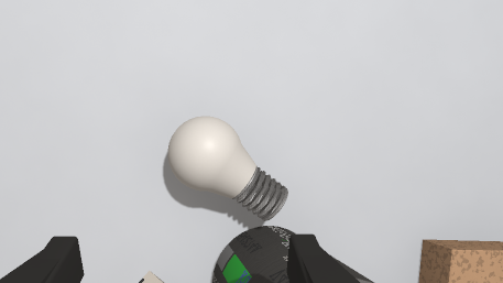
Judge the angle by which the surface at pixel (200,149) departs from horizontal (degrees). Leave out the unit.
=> 16
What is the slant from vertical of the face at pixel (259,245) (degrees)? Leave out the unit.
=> 0
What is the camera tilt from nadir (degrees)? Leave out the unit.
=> 15
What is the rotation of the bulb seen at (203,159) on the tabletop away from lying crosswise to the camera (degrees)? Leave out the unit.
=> 36
